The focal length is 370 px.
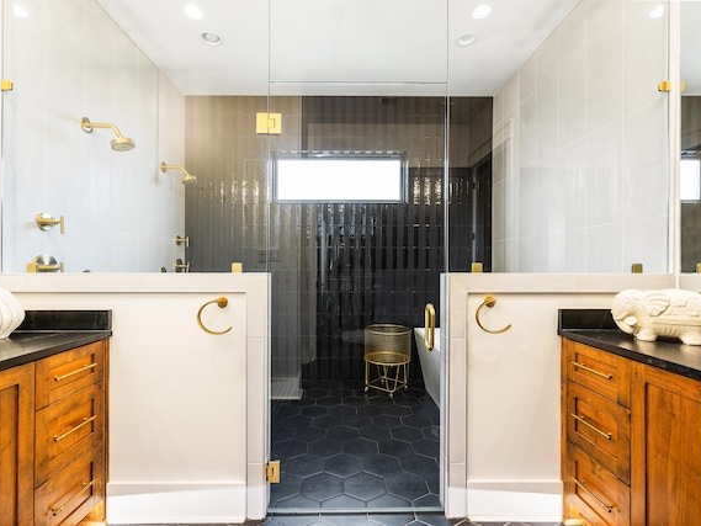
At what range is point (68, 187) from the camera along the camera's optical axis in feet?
5.70

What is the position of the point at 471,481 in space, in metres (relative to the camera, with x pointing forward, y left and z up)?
(1.65, -0.54, -0.98)

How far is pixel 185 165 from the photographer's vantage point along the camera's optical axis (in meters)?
1.75

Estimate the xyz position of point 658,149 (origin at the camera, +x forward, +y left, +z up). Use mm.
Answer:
(1661, -1401, 515)

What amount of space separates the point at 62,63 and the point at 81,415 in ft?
5.13

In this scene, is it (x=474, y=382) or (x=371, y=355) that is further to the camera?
(x=371, y=355)

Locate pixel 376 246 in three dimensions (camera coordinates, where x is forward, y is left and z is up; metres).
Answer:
(2.08, -0.15, 0.09)

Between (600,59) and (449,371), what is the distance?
66.1 inches

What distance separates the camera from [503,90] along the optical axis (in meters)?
1.99

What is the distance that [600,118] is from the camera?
5.89 ft

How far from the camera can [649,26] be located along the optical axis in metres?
1.64

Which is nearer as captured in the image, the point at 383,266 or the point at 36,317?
the point at 36,317

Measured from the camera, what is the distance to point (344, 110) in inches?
77.0

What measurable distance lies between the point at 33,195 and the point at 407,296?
184cm

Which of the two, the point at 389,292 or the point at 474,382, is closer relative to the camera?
the point at 474,382

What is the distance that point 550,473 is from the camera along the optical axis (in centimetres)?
165

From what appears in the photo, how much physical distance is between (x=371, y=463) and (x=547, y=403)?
92cm

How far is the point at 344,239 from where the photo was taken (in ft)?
6.65

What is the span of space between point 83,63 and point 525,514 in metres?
2.90

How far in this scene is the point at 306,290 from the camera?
199 centimetres

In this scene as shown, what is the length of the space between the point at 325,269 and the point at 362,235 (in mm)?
275
